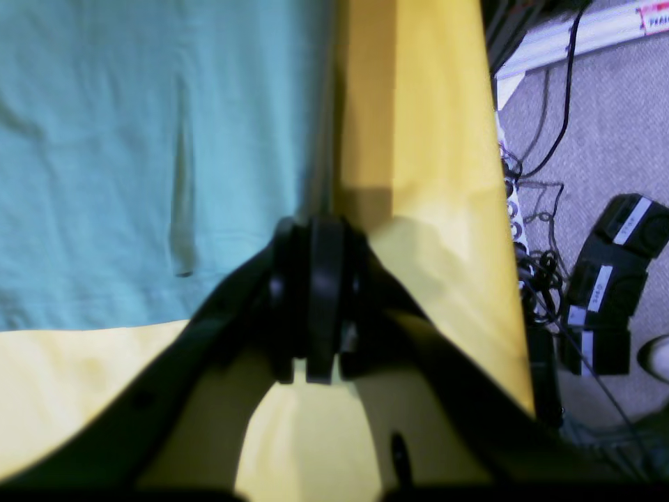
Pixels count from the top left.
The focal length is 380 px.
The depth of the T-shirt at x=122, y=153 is 19 cm.
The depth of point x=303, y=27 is 16 cm.
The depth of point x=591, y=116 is 80 cm.
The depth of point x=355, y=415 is 19 cm.
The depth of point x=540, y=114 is 82 cm.
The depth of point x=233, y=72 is 17 cm.
